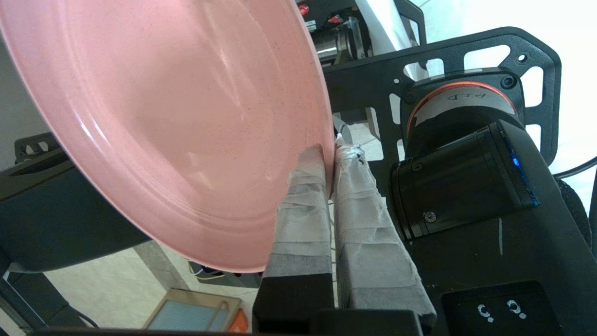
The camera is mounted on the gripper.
Q1. Compute the norm of the vector from the plate at (170, 114) to pixel (200, 129).
1. 2.2cm
2. 8.0cm
3. 4.2cm
A1. 1

Q2. How far does the plate at (170, 114) lie from the point of view of this shot?
1. 10.2cm
2. 21.0cm
A2. 2

Q3. Please tell me the depth of pixel (262, 100) as seen from the camera.
1. 17.6cm
2. 11.6cm
A3. 1

Q4. Estimate the camera's range to pixel (113, 155).
1. 21.7cm
2. 30.9cm
3. 15.2cm
A4. 1

Q5. Identify the one closer to the camera: pixel (200, 129) or pixel (208, 308).
1. pixel (200, 129)
2. pixel (208, 308)
A5. 1

